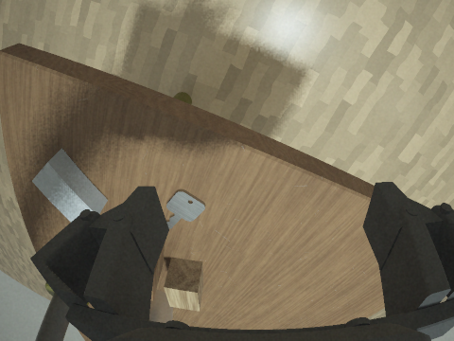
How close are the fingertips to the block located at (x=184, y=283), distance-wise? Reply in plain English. About 0.172 metres from the block located at (x=184, y=283).
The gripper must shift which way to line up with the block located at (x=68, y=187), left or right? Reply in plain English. It's left for the block located at (x=68, y=187).
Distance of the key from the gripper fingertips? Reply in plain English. Around 0.119 metres, I'd say.
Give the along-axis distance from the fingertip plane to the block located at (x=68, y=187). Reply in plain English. That'd be 0.054 metres.
